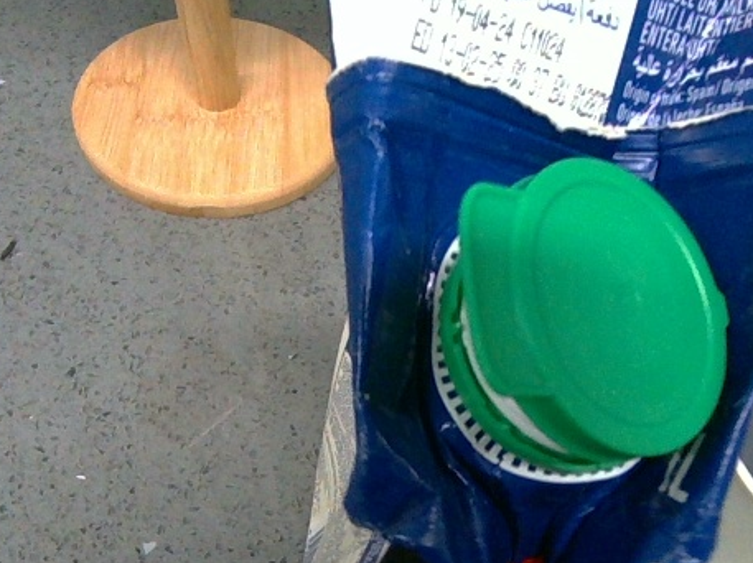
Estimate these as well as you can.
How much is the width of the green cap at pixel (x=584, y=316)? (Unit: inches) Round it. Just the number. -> 1
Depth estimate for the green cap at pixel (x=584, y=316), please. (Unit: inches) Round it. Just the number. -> 2
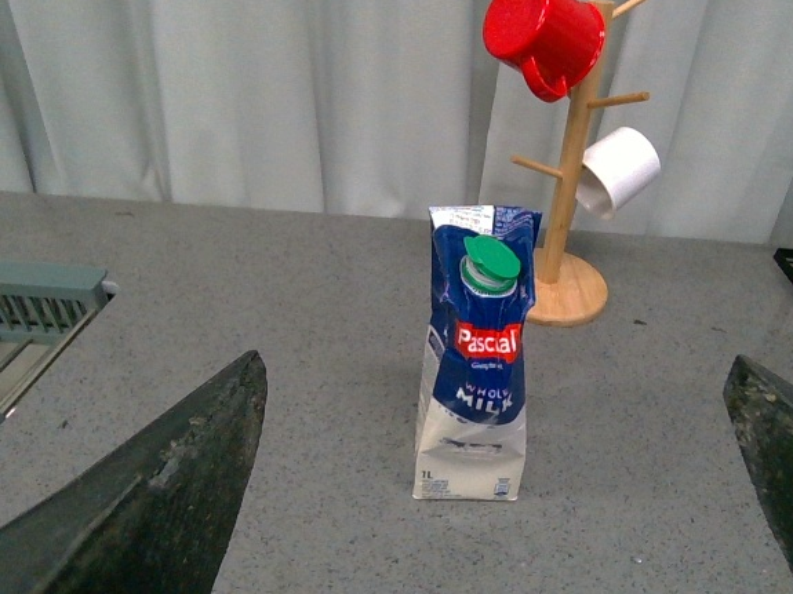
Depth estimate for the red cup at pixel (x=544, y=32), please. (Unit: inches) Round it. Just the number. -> 15
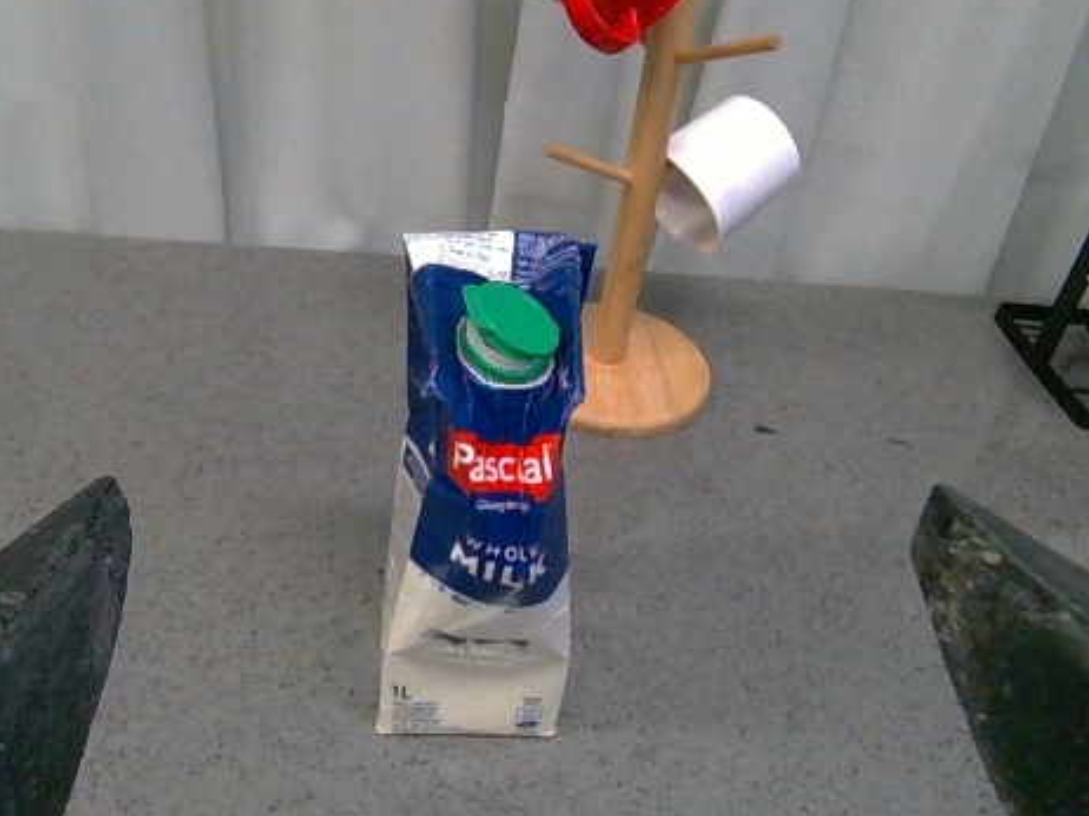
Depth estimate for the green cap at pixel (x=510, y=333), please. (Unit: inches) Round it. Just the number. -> 11
